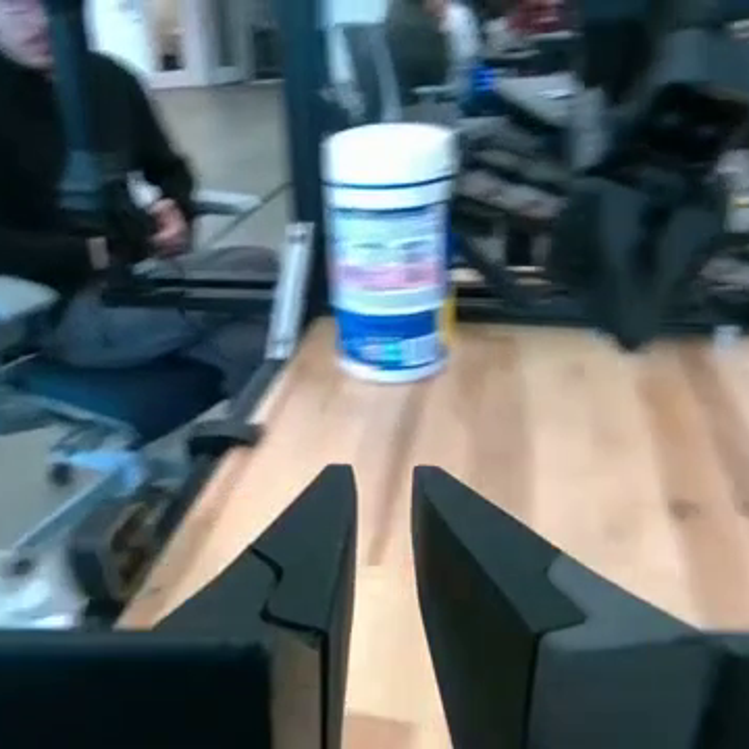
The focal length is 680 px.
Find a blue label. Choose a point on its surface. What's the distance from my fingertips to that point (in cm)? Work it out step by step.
Where the fingertips would meet: pixel (384, 492), depth ≈ 10.9 cm
Blue label: pixel (385, 342), depth ≈ 60.2 cm
Forward = object depth - fingertip depth = 60.2 - 10.9 = 49.3 cm
Right of the fingertips ≈ 4.9 cm
Down from the fingertips ≈ -5.0 cm
Total distance = sqrt(forward^2 + right^2 + down^2) = sqrt(49.3^2 + 4.9^2 + (-5.0)^2) = 49.8 cm
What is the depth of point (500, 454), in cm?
51.4
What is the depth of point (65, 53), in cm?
70.6
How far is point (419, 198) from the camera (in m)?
0.54
